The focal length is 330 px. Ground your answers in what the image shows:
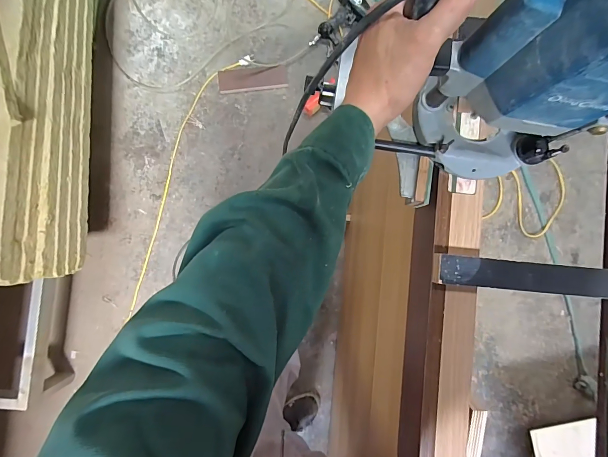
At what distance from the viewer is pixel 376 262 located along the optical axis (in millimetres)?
714

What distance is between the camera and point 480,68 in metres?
0.285

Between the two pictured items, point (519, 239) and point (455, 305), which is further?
point (519, 239)

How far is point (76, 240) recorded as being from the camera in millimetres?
934

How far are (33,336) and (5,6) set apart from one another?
0.858 m

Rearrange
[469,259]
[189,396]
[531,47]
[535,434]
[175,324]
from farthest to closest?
1. [535,434]
2. [469,259]
3. [531,47]
4. [175,324]
5. [189,396]

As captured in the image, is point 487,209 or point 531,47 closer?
point 531,47

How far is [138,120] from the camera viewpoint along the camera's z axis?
1205 millimetres

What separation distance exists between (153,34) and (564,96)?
4.448ft

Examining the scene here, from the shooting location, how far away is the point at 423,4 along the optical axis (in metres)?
0.246

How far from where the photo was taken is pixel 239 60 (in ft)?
3.936

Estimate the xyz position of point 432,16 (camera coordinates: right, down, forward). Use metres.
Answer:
(0.092, -0.151, 0.236)

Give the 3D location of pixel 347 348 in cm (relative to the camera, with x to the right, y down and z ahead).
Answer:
(12.7, 35.0, 96.6)

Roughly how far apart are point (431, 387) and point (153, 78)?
130.3cm

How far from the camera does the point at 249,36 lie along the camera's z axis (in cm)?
121.2

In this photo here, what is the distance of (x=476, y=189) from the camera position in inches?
16.14

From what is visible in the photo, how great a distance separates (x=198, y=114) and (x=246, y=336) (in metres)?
1.163

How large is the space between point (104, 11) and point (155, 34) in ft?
0.598

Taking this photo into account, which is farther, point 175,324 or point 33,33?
point 33,33

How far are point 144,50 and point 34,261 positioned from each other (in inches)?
32.23

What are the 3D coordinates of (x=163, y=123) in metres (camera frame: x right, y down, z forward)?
(-0.515, -0.383, 1.210)

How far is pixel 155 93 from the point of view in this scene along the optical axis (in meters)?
1.211

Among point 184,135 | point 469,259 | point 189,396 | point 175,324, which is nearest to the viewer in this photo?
point 189,396
